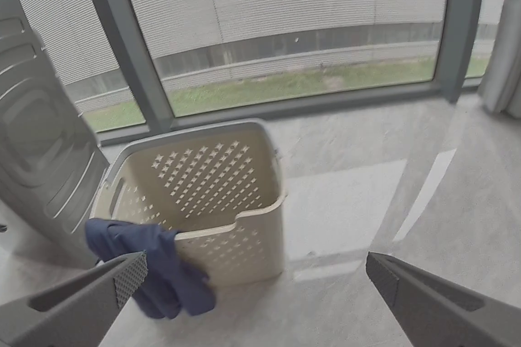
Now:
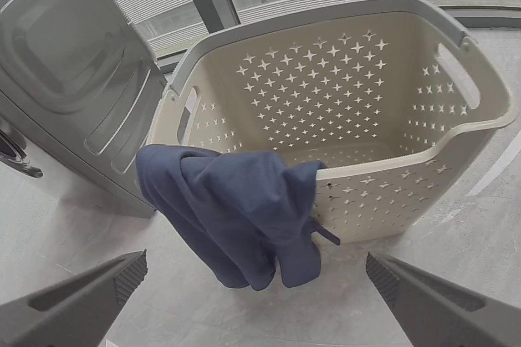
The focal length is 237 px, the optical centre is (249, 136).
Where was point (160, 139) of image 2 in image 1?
[98, 214]
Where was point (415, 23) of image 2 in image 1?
[262, 137]
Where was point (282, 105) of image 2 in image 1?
[186, 187]
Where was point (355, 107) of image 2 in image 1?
[238, 187]
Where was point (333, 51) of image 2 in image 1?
[213, 153]
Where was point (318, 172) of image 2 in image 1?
[176, 235]
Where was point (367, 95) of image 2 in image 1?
[244, 179]
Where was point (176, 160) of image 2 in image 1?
[105, 228]
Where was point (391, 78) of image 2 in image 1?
[257, 168]
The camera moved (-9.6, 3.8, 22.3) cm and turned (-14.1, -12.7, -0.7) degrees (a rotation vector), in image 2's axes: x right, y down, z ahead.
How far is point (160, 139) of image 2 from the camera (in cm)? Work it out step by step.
In image 1: (98, 214)
Lens distortion: too large to triangulate
Depth ~ 26.4 cm
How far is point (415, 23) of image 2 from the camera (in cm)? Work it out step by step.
In image 1: (262, 137)
Lens distortion: too large to triangulate
Depth ~ 28.4 cm
